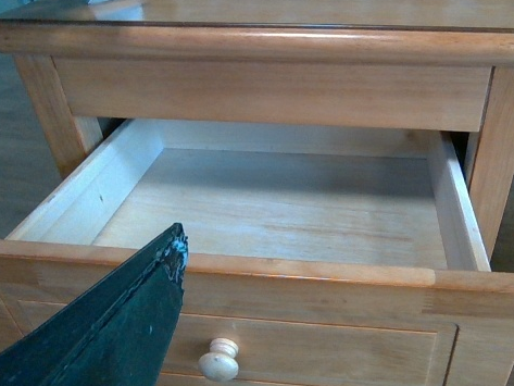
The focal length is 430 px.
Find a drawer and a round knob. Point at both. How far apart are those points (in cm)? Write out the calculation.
Drawer: at (326, 283), depth ≈ 24.1 cm
Round knob: at (217, 364), depth ≈ 26.3 cm
Difference in the image plane ≈ 8.8 cm
Depth difference = 26.3 - 24.1 = 2.2 cm
Total distance = sqrt(difference in the image plane^2 + depth difference^2) = sqrt(8.8^2 + 2.2^2) = 9.1 cm
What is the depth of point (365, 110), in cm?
36.6
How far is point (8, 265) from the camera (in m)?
0.262
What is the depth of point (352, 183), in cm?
48.3
